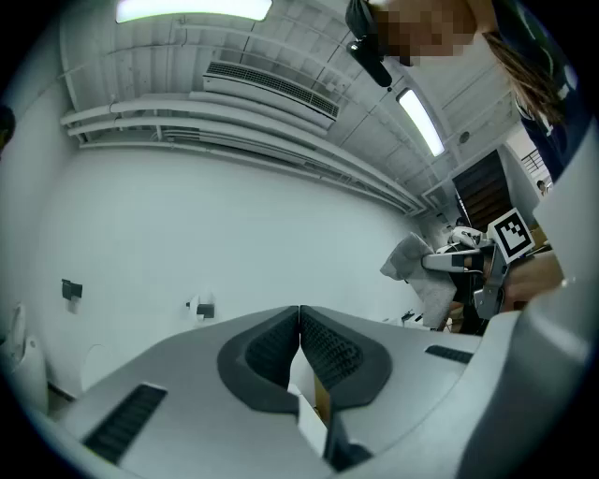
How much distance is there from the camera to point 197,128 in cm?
107.7

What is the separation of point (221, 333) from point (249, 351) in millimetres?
20

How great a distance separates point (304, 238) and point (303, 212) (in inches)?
12.54

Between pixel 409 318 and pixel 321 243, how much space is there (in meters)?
1.95

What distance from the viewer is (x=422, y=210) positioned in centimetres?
312.1

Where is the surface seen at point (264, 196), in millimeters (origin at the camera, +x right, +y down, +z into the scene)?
(-381, -448, 1453)

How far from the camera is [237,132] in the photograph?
1.17 m

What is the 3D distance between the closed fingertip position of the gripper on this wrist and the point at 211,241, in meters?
1.21

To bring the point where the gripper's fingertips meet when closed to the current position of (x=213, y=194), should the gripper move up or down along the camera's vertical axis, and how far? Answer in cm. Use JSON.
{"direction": "up", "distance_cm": 48.7}

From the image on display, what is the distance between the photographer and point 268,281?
1.15 m

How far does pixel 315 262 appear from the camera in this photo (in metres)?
1.41

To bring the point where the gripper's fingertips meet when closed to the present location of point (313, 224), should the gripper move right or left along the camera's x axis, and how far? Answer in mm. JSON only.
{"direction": "right", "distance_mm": 140}

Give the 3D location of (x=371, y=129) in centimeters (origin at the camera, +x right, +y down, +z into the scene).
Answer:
(106.6, -164.2, 167.9)

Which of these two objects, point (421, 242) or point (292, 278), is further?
point (292, 278)

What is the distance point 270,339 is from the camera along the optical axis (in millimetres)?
75

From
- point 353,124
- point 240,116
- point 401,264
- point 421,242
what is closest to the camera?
point 421,242

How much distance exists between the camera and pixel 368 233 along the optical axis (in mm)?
2019

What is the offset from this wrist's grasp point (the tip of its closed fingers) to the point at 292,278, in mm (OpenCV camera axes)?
(-77, 307, 1141)

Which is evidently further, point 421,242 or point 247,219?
point 247,219

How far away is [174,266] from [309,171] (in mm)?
1838

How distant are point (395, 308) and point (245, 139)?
9.591 ft

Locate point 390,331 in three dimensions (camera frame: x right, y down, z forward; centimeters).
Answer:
(5.1, 5.2, 6.3)

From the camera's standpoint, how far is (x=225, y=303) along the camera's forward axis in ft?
3.11

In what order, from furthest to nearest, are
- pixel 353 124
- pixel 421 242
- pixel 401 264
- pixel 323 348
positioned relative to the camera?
pixel 353 124 → pixel 401 264 → pixel 421 242 → pixel 323 348

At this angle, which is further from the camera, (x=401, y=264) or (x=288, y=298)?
(x=288, y=298)

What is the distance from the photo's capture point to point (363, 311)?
4.696ft

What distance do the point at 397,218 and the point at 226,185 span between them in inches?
128.44
